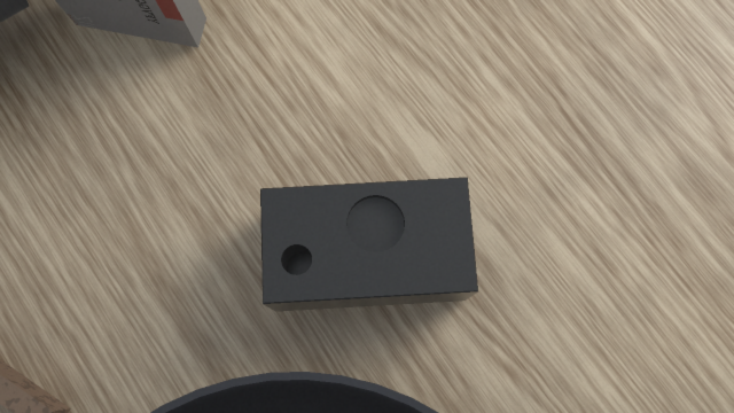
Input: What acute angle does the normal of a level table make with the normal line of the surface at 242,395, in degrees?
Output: 67
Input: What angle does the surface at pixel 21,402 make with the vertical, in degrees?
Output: 90
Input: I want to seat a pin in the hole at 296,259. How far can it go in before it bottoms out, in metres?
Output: 0.018
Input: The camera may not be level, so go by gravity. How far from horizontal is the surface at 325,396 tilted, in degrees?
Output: 57
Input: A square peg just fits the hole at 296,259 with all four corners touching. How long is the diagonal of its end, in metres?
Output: 0.011
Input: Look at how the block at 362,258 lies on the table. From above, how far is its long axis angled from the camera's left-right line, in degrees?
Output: 3
